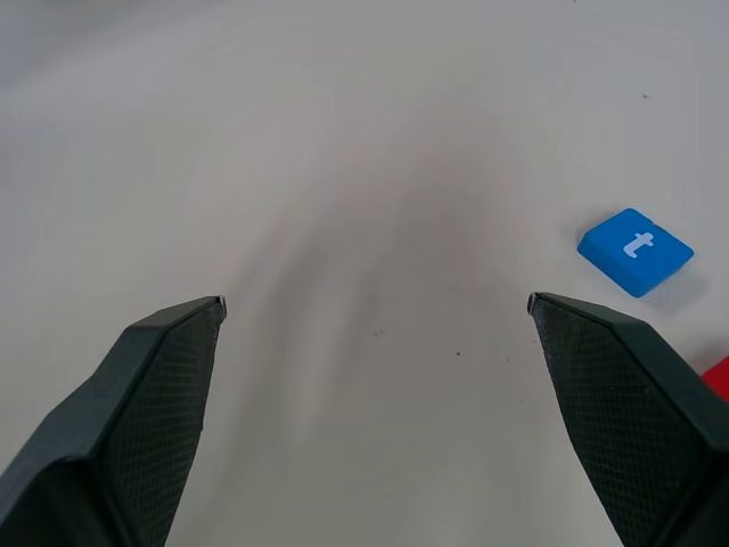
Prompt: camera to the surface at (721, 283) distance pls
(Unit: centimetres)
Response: It's 18 cm away.

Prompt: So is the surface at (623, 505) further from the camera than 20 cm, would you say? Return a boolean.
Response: False

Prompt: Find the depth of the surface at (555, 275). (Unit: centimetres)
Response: I'd say 18 cm.

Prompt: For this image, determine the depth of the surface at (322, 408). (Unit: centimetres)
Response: 15 cm from the camera.

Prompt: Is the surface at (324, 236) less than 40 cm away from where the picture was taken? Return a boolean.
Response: True

